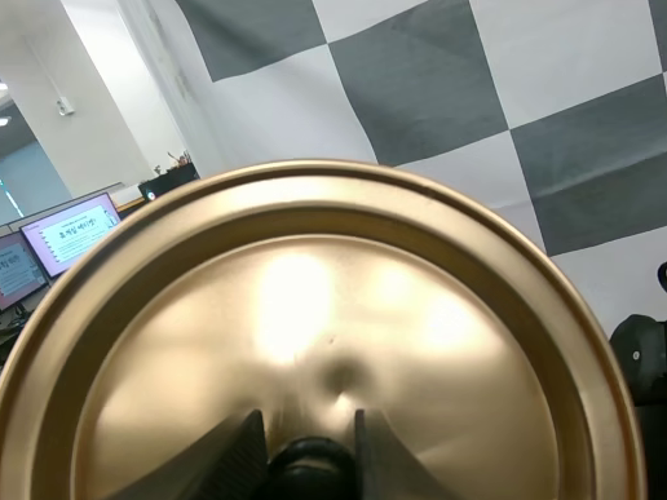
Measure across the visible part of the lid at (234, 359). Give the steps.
True size ≈ 17.1 cm
Endpoints: (20, 337), (628, 402)
Size in the image = √((628 - 20)² + (402 - 337)²) = 611 px
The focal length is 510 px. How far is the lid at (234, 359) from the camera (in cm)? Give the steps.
Distance from the camera = focal length · true size / size in the image = 510 · 17.1 / 611 = 14.3 cm
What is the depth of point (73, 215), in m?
3.535
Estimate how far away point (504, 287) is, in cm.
14.6
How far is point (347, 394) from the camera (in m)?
0.145
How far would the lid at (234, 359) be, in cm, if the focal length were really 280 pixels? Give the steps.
Distance from the camera = focal length · true size / size in the image = 280 · 17.1 / 611 = 7.8 cm
